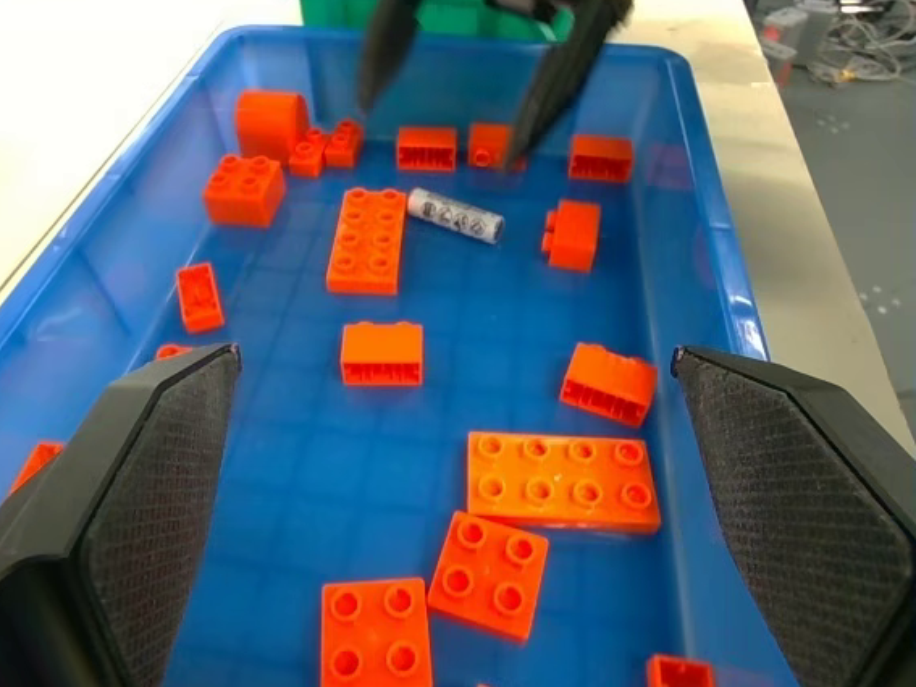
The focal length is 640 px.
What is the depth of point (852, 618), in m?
0.06
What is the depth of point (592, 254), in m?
0.28
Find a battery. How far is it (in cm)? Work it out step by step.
Position in the image: (456, 217)
Opposite edges: (408, 200), (502, 232)
Span in the image = √((502 − 408)² + (232 − 200)²) = 99 px
Real span ≈ 4.7 cm
Depth = focal length × real span / span in the image = 640 × 4.7 / 99 = 30.4 cm
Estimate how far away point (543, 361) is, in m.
0.25
